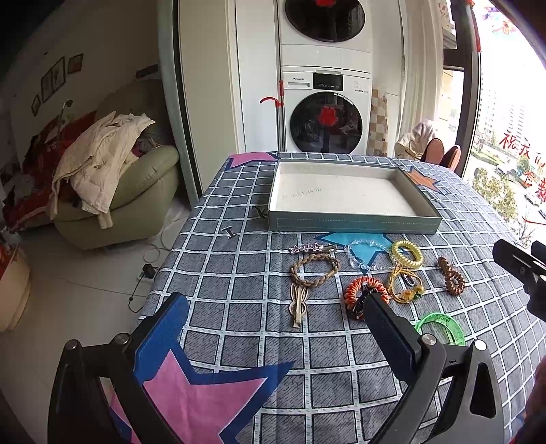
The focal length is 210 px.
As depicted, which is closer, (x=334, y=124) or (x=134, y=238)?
(x=134, y=238)

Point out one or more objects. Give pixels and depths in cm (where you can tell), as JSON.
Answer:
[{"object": "shallow teal tray", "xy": [351, 224], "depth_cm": 29.4}, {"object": "yellow cord charm", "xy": [404, 286]}, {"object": "green bangle", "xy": [440, 329]}, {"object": "star clip", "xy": [307, 248], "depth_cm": 27.6}, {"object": "yellow coil tie", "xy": [406, 252]}, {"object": "green sofa", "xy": [129, 191], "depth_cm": 81.6}]

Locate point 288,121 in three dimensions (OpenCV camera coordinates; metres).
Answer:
(0.088, -0.731, 1.230)

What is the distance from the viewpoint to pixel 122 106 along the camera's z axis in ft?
3.152

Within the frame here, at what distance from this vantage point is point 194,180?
3.963 ft

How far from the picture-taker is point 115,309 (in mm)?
781

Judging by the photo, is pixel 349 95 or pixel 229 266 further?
pixel 349 95

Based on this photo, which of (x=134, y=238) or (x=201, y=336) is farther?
(x=134, y=238)

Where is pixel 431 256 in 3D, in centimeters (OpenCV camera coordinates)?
(23.7, 3.4, 25.5)

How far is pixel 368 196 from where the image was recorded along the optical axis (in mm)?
383

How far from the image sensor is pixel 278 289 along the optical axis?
0.772 feet

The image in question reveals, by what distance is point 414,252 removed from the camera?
0.263m

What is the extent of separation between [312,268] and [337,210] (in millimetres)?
136

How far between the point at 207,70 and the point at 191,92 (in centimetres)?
14.9

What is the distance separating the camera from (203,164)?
1.141 meters

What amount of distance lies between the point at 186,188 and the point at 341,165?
3.898 feet

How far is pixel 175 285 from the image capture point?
24.6cm

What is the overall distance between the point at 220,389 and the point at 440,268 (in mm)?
319
